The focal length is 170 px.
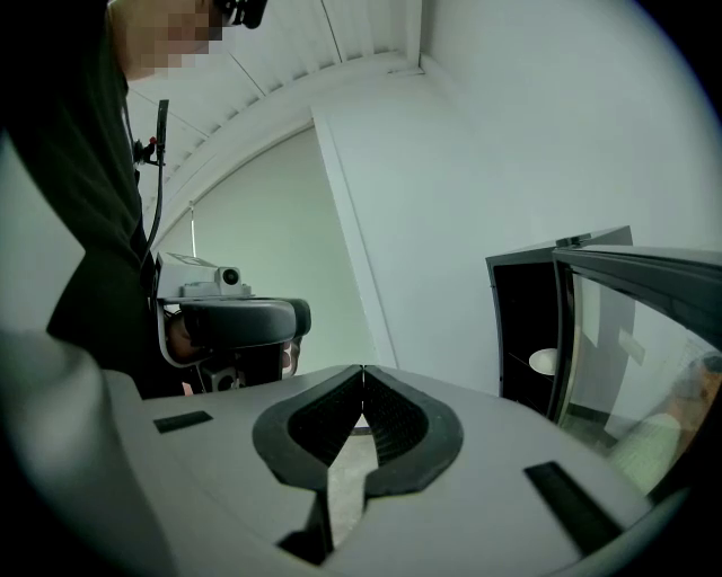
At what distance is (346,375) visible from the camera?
3.61 inches

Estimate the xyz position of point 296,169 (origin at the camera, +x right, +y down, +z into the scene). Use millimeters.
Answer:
(-519, -907, 1131)

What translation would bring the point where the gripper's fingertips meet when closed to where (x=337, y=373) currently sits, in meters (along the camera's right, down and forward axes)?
(-0.008, -0.002, -0.014)

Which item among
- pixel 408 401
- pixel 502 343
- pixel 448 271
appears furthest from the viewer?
pixel 448 271

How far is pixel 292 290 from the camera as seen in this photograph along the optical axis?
3.825 feet

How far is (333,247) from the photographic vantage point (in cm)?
107.7

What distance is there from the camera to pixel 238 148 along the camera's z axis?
1181 mm

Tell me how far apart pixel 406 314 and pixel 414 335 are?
13.0 centimetres

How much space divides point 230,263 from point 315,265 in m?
0.900

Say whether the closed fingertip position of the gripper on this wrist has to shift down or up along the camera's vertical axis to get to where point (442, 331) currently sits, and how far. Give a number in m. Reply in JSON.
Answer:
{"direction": "down", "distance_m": 0.210}

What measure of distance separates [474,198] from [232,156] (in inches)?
85.09

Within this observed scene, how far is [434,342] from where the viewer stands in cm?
91.5

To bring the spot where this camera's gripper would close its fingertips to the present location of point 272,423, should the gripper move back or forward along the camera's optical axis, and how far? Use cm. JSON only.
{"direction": "back", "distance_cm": 5.9}

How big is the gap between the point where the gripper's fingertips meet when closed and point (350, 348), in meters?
1.049

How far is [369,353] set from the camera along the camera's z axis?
1060 millimetres

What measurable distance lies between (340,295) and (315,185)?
2.649ft

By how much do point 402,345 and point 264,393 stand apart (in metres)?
0.982

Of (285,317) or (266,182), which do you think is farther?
(266,182)

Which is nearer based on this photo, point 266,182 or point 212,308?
point 212,308

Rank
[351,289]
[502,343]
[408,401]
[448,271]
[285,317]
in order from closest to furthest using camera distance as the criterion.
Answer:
1. [408,401]
2. [285,317]
3. [502,343]
4. [448,271]
5. [351,289]

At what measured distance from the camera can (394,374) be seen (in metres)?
0.090

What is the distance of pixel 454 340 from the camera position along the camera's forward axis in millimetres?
890

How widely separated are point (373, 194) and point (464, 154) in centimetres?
61.5

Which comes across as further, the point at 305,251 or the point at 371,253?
the point at 305,251

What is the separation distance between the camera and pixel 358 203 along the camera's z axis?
3.147 ft

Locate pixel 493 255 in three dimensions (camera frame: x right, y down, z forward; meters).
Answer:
(0.725, -0.170, 0.805)

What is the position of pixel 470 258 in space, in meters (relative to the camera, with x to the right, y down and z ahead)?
(0.592, -0.149, 0.839)
